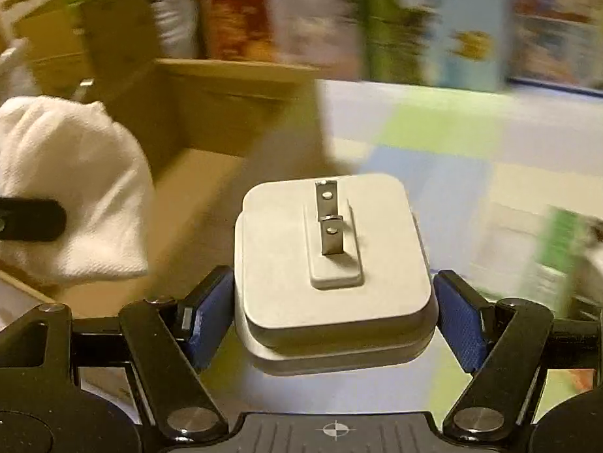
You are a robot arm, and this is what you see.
closer: the cardboard box at <218, 129> or the white cloth - The white cloth.
estimated width of the white plug adapter at <334, 288> - 51 mm.
